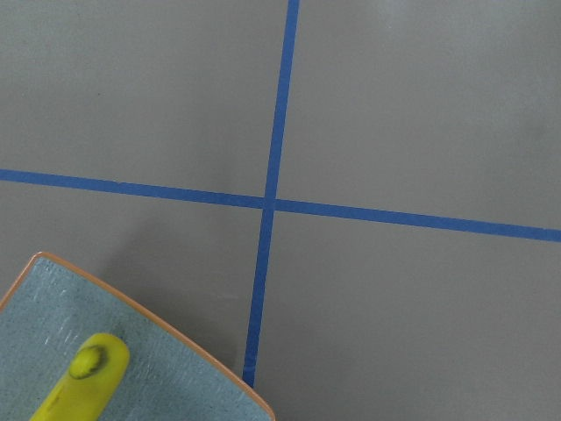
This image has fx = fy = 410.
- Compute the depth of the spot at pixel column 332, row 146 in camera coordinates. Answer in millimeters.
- ~354 mm
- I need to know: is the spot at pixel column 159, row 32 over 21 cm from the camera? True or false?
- true
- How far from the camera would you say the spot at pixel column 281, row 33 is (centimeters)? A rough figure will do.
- ~37 cm
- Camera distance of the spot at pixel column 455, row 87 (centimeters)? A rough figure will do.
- ~36 cm
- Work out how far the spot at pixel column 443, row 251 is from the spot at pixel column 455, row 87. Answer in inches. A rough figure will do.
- ~6 in
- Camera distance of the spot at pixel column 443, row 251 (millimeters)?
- ~341 mm
